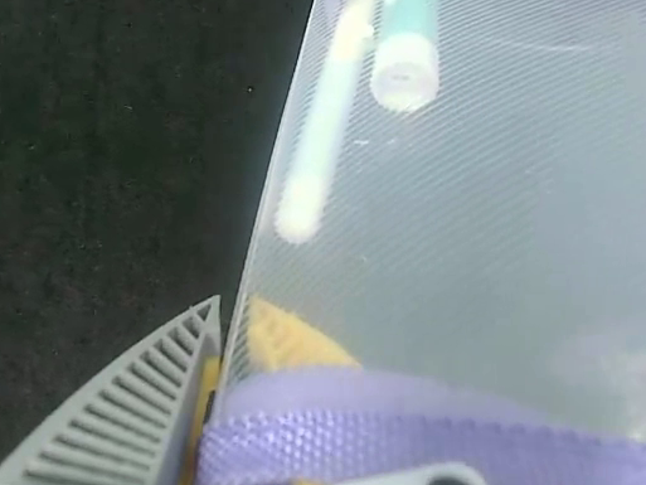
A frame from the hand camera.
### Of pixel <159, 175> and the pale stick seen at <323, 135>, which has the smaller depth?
pale stick seen at <323, 135>

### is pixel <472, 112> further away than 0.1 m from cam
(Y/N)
Y

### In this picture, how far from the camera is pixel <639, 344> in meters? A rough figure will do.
0.18

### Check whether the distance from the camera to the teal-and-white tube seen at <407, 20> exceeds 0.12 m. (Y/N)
Y

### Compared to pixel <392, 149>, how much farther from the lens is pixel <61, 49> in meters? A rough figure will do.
0.04

